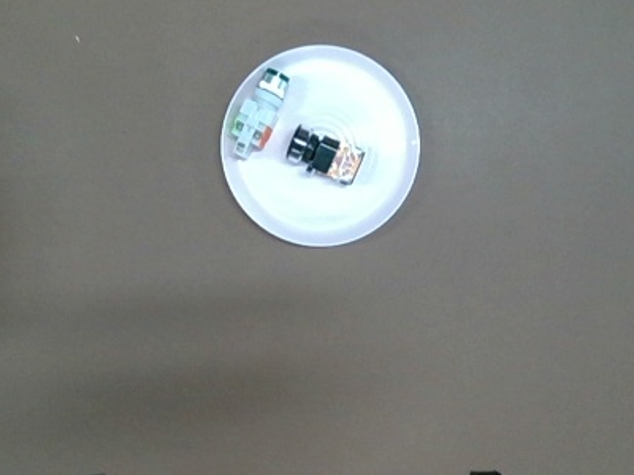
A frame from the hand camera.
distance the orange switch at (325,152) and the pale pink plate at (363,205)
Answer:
Best guess: 6.5 centimeters.
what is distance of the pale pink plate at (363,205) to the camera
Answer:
That's 59.0 centimeters.
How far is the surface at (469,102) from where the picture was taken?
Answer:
Approximately 58.4 centimeters.
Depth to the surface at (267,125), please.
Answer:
55.4 centimeters, roughly.
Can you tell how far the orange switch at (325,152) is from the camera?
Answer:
Maybe 56.3 centimeters.
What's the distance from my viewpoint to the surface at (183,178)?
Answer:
The camera is 59.4 centimeters from the surface at (183,178).
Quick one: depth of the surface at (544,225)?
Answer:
Maybe 58.9 centimeters.
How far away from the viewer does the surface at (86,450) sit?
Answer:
Around 61.1 centimeters.
